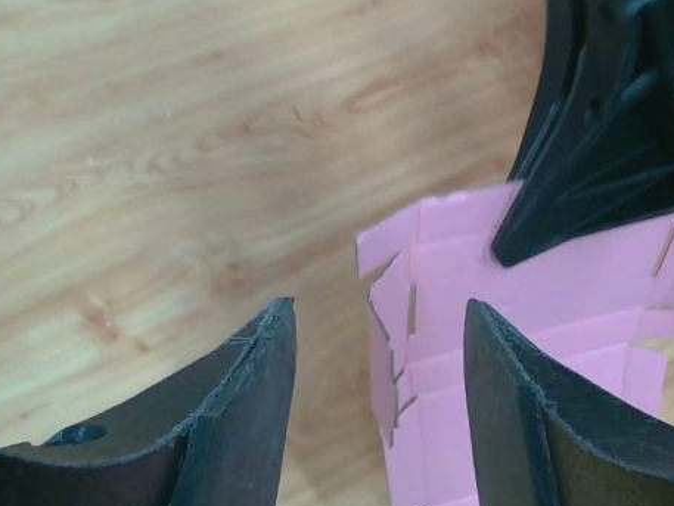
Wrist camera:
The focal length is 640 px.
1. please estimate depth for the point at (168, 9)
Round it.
about 20 inches
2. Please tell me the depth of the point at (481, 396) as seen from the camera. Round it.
about 5 inches
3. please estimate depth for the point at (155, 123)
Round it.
about 19 inches
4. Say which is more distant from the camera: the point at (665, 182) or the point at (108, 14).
the point at (108, 14)
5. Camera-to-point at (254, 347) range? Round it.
about 4 inches
